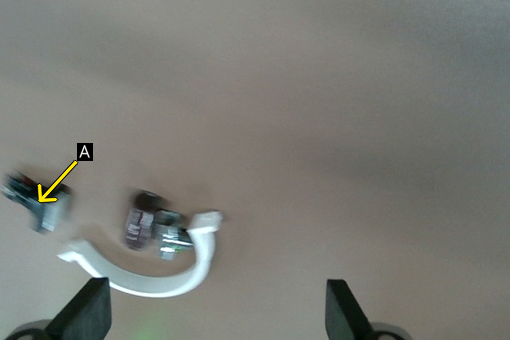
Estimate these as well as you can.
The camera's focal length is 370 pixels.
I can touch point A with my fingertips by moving 0.196 m to the left, 0.003 m up and 0.209 m forward.
